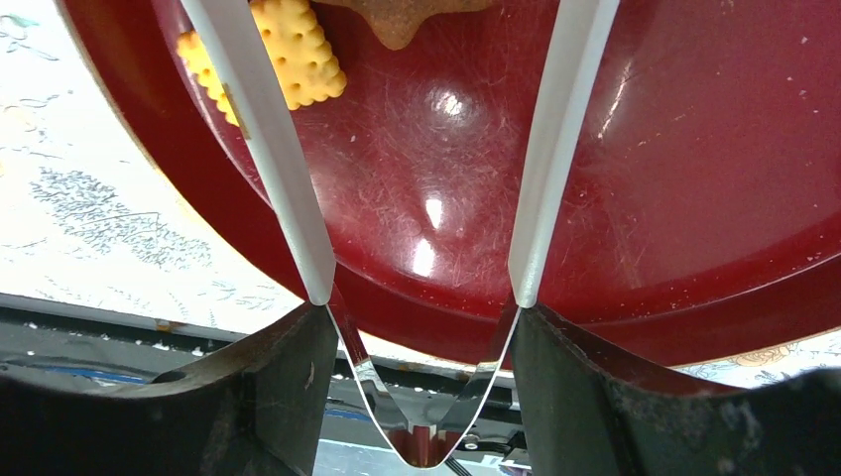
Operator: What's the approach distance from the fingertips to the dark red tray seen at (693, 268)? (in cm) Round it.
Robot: 3 cm
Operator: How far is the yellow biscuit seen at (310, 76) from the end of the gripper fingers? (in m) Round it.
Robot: 0.08 m
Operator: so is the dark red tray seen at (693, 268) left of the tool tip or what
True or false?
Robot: false
